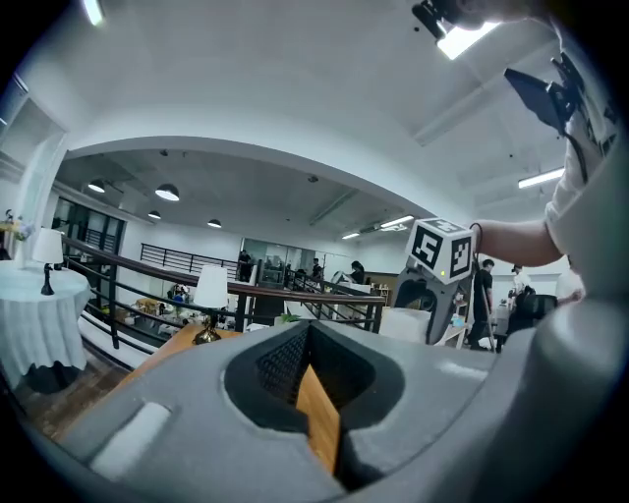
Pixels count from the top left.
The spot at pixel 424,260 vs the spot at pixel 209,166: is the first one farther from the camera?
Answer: No.
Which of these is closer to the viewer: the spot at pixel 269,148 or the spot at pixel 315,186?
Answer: The spot at pixel 269,148.
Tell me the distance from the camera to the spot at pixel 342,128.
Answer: 4.7 feet.
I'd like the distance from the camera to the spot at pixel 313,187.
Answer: 13.2 feet.
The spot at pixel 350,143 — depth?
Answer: 4.7 feet.
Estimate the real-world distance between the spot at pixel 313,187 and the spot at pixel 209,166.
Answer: 9.5 feet.
